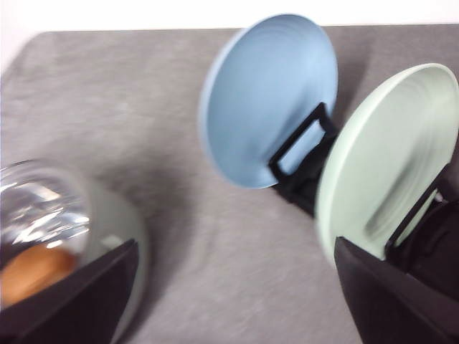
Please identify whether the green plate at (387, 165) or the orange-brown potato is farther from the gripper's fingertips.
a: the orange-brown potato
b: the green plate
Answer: a: the orange-brown potato
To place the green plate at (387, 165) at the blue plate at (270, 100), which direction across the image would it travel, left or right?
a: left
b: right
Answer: a: left
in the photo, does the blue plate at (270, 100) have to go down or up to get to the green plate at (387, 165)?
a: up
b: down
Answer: b: down
